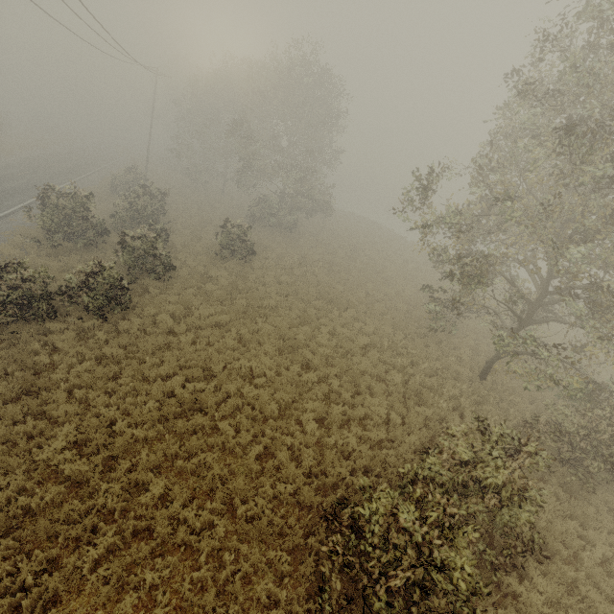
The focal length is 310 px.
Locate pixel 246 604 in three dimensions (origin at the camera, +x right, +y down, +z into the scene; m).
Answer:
(-1.19, 5.83, 6.00)

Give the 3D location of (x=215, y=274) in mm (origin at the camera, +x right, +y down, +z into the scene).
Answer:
(-5386, -1889, 18047)

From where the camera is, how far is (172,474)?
780cm

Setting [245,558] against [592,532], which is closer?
[245,558]

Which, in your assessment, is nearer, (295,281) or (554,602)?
(554,602)

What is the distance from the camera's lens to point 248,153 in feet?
85.9

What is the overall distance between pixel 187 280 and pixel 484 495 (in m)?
15.1

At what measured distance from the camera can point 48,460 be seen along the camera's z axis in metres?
7.35

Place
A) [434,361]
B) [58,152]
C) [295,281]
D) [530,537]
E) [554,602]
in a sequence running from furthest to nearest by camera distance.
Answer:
[58,152] > [295,281] > [434,361] > [554,602] > [530,537]

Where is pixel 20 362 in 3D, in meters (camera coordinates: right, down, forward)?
(-8.88, 1.71, 9.52)

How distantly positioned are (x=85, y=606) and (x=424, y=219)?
13.8 meters

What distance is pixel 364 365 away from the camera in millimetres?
13156

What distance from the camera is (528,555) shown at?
7.55 metres

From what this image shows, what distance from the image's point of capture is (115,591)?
19.0 ft

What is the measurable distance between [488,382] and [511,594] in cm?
839

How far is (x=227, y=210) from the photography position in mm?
33812

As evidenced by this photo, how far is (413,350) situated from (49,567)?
13.7 m

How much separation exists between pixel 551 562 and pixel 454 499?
416 cm

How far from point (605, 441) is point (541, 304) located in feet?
17.0

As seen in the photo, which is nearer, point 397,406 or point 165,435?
point 165,435

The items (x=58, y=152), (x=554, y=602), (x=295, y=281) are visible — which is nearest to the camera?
(x=554, y=602)

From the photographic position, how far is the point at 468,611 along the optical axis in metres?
4.75

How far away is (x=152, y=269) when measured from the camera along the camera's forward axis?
17031mm
